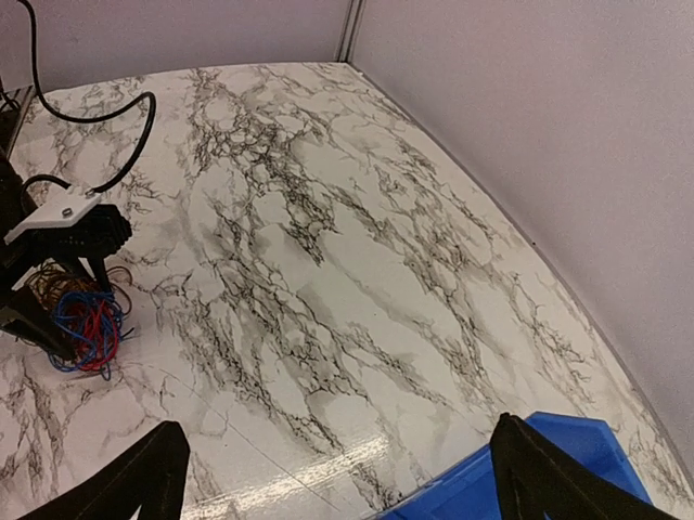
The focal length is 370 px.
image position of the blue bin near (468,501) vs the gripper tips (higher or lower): lower
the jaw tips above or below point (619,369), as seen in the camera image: below
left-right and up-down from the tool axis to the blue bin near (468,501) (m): 0.11 right, then 0.21 down
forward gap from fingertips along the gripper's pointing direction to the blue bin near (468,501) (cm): 8
